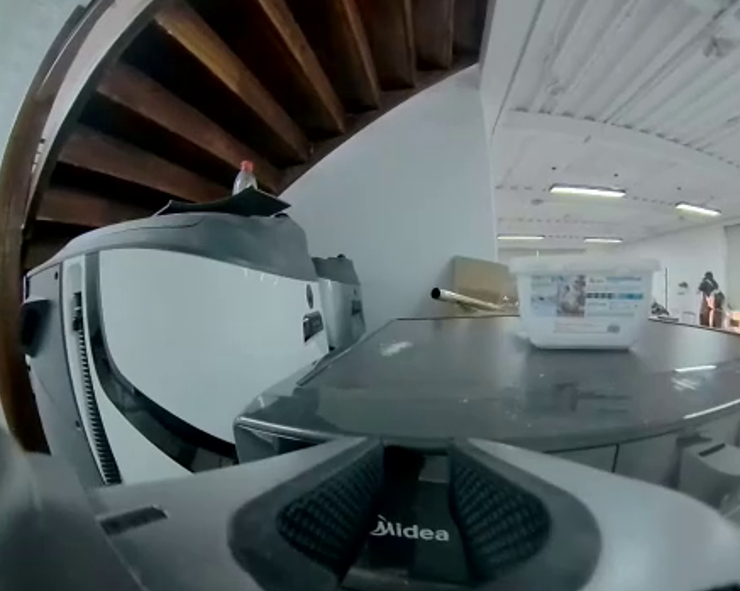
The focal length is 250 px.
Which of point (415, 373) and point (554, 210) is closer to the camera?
point (415, 373)

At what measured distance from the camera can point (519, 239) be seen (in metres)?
4.67

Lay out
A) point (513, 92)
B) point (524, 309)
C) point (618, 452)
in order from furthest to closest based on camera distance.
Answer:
point (513, 92) → point (524, 309) → point (618, 452)

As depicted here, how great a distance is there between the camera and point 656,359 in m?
0.14

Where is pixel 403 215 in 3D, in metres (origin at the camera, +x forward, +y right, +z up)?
(1.530, 0.197, 0.490)

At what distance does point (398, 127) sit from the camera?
1.49m

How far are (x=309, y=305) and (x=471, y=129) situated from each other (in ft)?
5.31

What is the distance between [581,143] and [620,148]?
496 millimetres

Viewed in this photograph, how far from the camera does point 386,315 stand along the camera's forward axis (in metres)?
1.56

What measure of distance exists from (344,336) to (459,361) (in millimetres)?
889

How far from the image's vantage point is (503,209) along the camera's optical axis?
3864mm

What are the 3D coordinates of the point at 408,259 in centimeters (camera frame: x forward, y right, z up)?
(153.7, 23.2, 21.9)

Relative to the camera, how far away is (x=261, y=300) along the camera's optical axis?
394 millimetres

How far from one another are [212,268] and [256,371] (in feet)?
0.52

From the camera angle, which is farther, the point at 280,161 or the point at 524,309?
the point at 280,161

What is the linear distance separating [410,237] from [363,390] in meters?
1.44

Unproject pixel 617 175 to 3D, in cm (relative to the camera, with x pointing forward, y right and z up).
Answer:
(235.1, 327.0, 178.0)

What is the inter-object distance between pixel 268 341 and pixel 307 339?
4.26 inches

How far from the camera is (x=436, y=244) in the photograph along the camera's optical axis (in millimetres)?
1508

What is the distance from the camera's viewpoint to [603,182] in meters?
2.58

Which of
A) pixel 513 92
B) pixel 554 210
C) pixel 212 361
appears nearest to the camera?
pixel 212 361

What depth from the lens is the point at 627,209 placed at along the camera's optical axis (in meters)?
2.93
